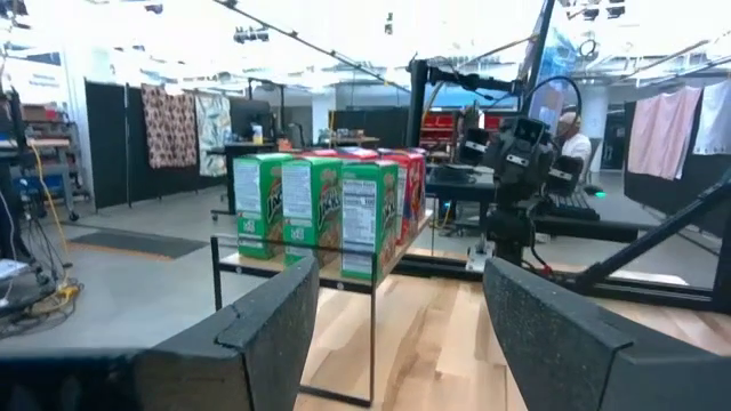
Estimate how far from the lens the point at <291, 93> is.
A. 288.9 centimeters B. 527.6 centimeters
B
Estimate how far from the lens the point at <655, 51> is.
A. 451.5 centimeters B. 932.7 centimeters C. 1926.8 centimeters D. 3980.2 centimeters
A
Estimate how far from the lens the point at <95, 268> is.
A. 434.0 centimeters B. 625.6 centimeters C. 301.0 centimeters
C
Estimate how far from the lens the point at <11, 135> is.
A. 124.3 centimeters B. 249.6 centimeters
B
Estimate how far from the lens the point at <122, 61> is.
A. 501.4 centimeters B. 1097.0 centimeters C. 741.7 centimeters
A
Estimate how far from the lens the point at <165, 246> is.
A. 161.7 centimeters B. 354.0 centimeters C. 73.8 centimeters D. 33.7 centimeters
B
